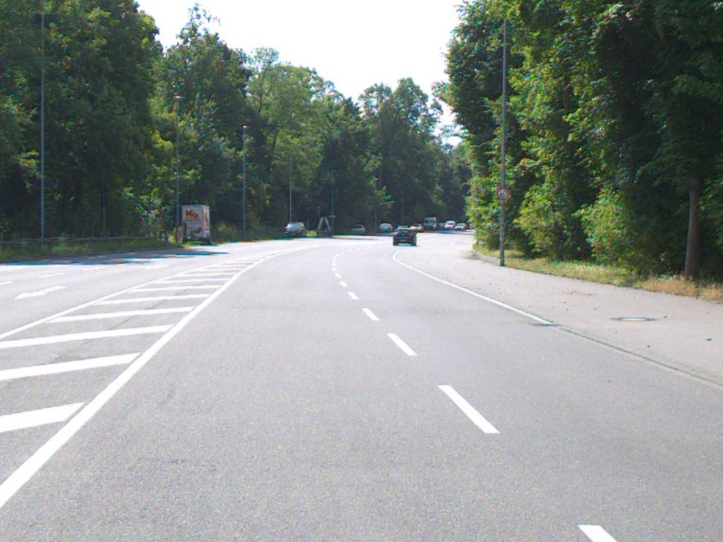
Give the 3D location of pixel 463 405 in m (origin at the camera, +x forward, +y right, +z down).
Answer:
(11.38, 0.89, 1.12)

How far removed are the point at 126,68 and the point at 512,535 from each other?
68.5 meters

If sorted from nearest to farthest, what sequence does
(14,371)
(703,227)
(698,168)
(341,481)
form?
(341,481) → (14,371) → (698,168) → (703,227)

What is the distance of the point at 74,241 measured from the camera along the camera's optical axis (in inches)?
2390

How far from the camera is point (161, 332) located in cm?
1775

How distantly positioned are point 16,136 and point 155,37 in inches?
714

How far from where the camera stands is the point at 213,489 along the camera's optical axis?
7.52m

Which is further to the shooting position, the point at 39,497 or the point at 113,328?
the point at 113,328

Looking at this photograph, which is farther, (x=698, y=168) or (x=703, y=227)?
(x=703, y=227)

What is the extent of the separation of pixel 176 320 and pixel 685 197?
21269mm

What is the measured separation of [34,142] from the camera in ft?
210

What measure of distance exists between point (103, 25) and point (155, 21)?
4603 millimetres

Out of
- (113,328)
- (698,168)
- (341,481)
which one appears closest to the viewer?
(341,481)

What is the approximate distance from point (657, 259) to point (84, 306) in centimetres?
2069

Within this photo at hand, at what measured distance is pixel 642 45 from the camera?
36.7 metres

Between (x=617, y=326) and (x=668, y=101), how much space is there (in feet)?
46.7

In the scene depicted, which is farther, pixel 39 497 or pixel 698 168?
pixel 698 168

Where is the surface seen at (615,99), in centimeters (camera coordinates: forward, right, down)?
(3706, 726, -469)

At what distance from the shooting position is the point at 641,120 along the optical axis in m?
37.7

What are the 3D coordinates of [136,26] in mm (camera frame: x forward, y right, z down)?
(72012, -12769, -13203)

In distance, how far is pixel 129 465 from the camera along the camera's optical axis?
8082 millimetres

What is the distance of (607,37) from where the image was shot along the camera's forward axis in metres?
36.6

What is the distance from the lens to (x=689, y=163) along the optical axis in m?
33.7
